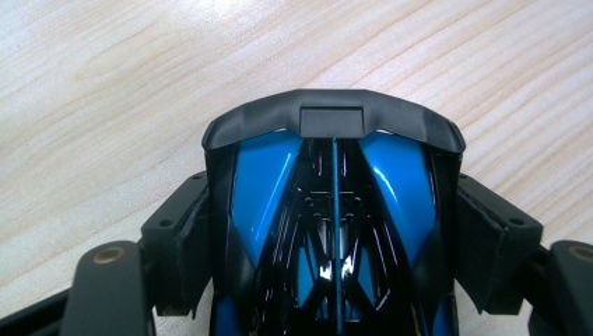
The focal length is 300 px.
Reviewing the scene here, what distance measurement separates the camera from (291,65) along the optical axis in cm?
12.6

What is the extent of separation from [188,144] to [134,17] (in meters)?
0.07

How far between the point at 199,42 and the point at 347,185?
9.6cm

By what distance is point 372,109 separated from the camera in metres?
0.07

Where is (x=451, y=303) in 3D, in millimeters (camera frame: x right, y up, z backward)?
(35, -31, -69)

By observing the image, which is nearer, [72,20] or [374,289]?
[374,289]

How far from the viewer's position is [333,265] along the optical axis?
0.235 feet

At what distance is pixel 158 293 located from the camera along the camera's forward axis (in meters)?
0.07

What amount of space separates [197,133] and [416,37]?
10.1 centimetres

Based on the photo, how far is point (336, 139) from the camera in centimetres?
7.4

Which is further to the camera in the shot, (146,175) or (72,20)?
(72,20)

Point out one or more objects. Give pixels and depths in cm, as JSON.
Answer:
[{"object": "glossy blue-black toy car", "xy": [329, 210], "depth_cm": 7.4}]

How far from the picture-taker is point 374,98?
0.237 ft

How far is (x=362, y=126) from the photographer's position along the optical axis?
72mm

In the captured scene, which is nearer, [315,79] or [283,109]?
[283,109]

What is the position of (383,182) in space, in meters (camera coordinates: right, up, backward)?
(0.020, -0.003, -0.071)

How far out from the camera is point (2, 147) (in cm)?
11.4

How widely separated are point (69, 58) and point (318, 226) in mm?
128
